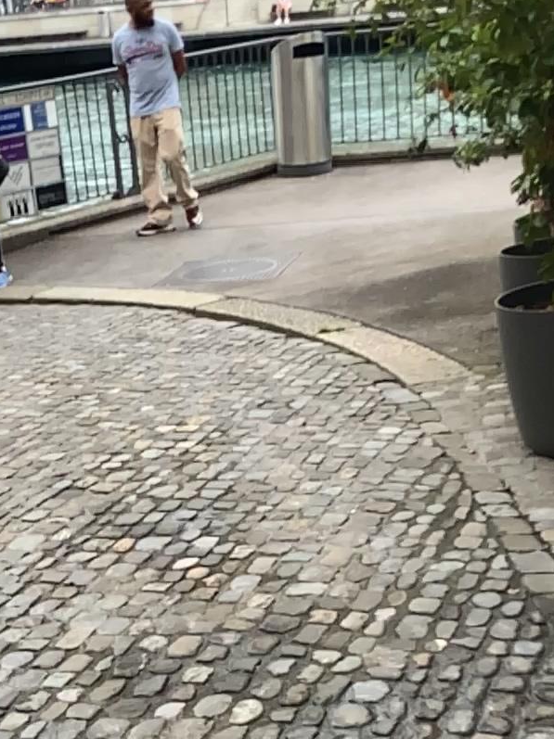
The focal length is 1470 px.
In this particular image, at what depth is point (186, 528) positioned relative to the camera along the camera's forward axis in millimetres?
4693

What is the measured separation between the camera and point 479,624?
3.84 meters

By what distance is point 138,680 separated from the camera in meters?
3.60

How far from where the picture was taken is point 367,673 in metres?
3.58
